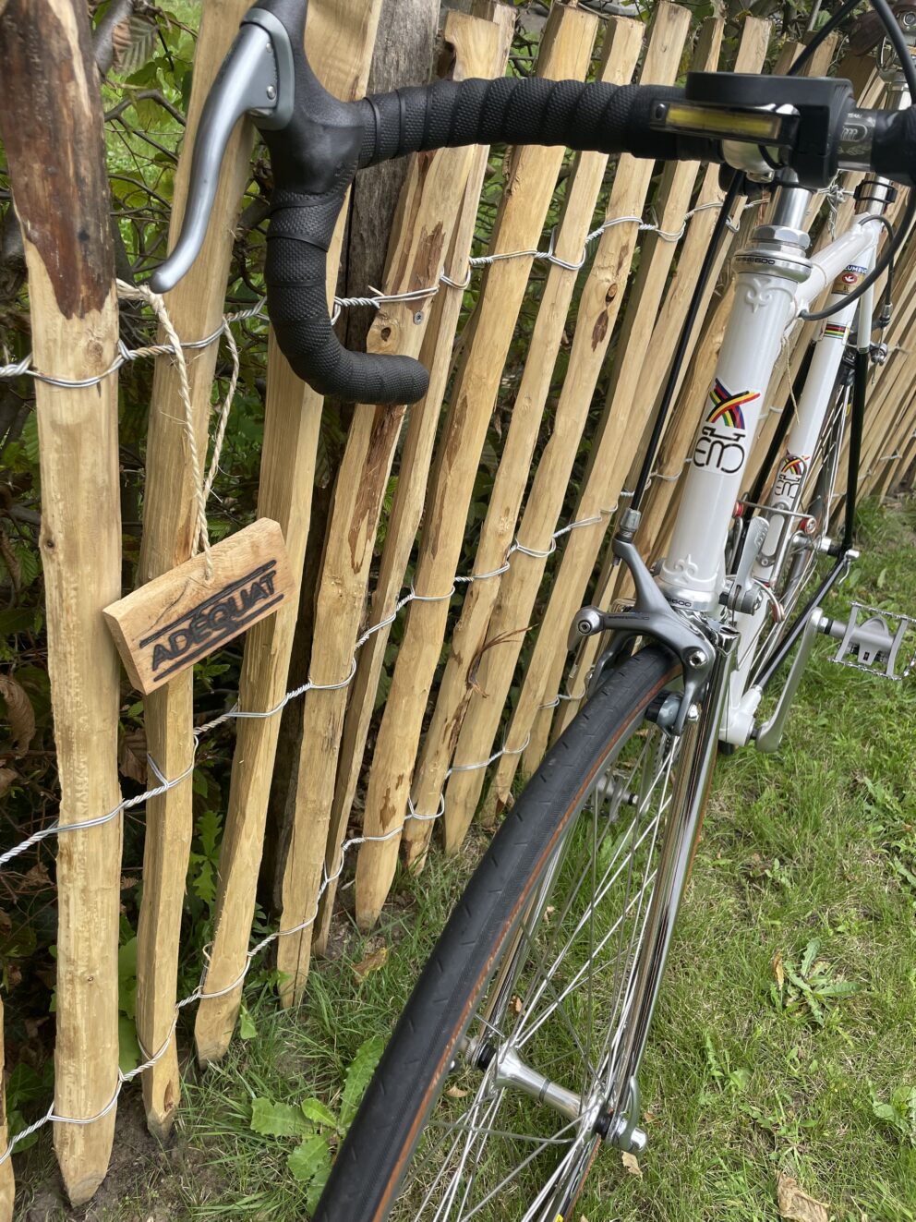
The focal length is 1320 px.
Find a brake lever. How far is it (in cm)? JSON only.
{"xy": [222, 109], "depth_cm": 53.7}
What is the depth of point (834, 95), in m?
0.61
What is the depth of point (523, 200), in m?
0.84
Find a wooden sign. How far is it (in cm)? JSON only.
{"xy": [200, 604], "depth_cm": 65.7}
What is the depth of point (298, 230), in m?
0.59
